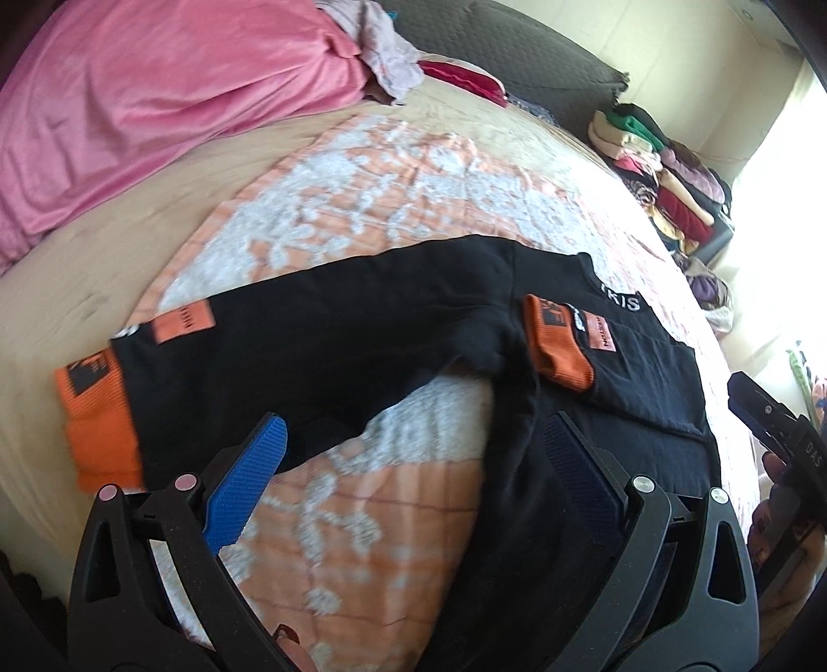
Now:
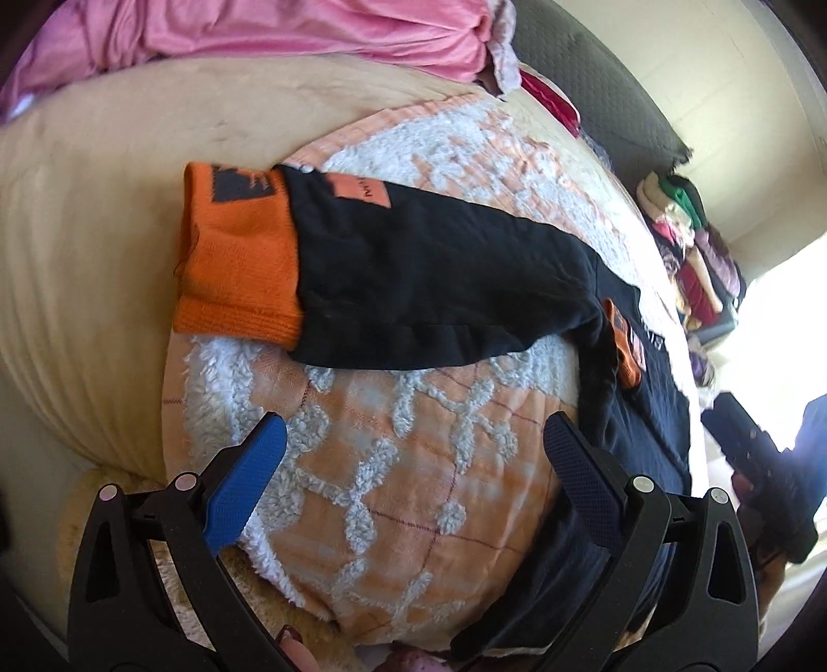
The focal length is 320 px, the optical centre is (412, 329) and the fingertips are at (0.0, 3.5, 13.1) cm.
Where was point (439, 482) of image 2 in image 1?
[295, 574]
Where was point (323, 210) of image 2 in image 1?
[147, 366]
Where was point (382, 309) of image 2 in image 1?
[197, 443]
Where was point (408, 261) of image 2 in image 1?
[220, 384]
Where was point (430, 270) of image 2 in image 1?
[240, 385]
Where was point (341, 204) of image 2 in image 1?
[162, 350]
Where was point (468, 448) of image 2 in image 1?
[315, 543]
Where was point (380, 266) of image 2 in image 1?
[196, 401]
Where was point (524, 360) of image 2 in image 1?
[377, 436]
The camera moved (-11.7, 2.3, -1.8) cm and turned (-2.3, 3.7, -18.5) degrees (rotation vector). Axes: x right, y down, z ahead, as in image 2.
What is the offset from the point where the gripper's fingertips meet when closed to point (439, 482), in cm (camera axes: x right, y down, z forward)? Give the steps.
In image 1: (295, 574)
Lens distortion: too large to triangulate
Depth: about 13.8 cm
Right of the camera: about 1.3 cm
Down from the camera: about 7.2 cm
From the fingertips = (right, down, depth) - fingertips = (1.3, 7.2, 13.8) - (0.0, 3.5, 13.1) = (1.3, 3.7, 0.7) cm
Between the fingers? no
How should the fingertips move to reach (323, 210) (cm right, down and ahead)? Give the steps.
In image 1: (147, 366)
Lens distortion: too large to triangulate
Depth: about 14.4 cm
Right of the camera: about -4.4 cm
Down from the camera: about -5.9 cm
From the fingertips = (right, down, depth) - fingertips = (-4.4, -5.9, 14.4) - (0.0, 3.5, 13.1) = (-4.4, -9.4, 1.3) cm
Between the fingers? no
